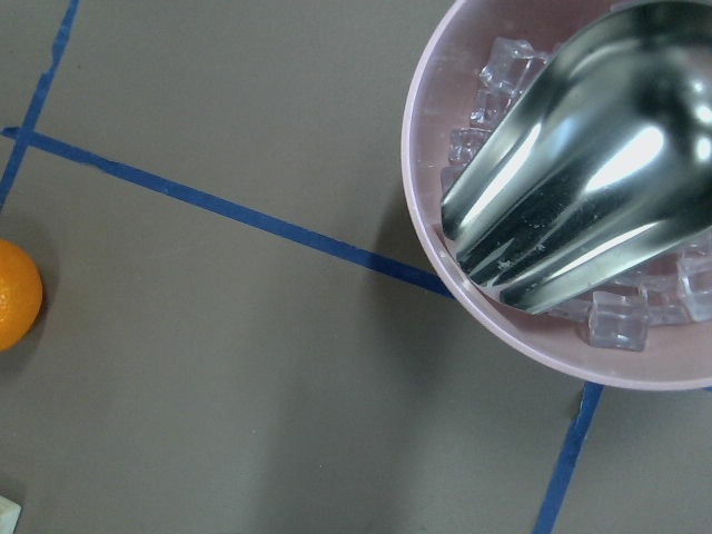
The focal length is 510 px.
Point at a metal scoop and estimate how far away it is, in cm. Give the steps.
Location: (590, 183)
Edges: (550, 65), (646, 259)
Span in pixels = √((646 - 550)² + (259 - 65)²) = 216 px
True span ≈ 9.6 cm
Depth = focal length · true span / span in pixels = 510 · 9.6 / 216 = 22.7 cm
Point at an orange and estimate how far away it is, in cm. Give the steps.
Location: (20, 284)
Edges: (21, 249), (21, 338)
Span in pixels = 338 - 249 = 89 px
True span ≈ 5.7 cm
Depth = focal length · true span / span in pixels = 510 · 5.7 / 89 = 32.7 cm
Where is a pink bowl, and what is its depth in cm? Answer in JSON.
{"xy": [675, 361], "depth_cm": 22.8}
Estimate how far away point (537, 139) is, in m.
0.23
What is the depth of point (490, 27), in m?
0.26
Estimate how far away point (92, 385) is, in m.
0.34
